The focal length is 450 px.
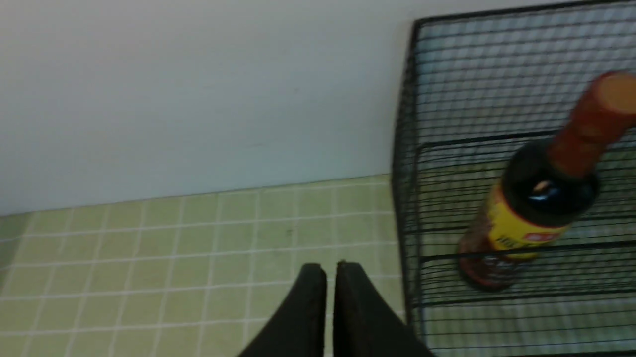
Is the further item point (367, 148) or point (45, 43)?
point (367, 148)

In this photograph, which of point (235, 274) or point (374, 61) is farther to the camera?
point (235, 274)

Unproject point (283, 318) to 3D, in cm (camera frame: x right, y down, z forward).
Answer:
(-0.7, 2.6, 8.7)

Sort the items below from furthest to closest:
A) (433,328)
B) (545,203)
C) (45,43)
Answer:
(433,328)
(45,43)
(545,203)

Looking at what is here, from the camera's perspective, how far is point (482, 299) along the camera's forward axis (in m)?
0.47

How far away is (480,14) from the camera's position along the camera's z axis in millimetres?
358

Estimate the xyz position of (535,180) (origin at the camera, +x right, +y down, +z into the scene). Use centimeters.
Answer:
(14.7, -0.2, 30.7)

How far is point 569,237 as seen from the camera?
0.51m

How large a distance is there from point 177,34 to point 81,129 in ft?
0.56

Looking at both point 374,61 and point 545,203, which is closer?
point 545,203

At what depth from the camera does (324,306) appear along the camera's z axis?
9.4 centimetres

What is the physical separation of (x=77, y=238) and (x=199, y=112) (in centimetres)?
25.8

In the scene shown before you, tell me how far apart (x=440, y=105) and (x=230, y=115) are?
0.22 m

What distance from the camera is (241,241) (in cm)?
53.9

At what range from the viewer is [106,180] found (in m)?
0.54

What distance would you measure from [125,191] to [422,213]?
0.37 metres

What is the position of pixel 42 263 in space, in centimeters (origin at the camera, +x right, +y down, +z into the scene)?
(-33.6, 9.6, 54.7)

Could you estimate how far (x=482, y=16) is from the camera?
1.178 ft

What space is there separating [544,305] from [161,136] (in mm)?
440

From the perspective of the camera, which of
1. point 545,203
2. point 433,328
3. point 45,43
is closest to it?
point 545,203

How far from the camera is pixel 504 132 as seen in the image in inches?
20.67

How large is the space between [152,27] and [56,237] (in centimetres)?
34.6

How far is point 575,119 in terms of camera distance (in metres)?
0.27
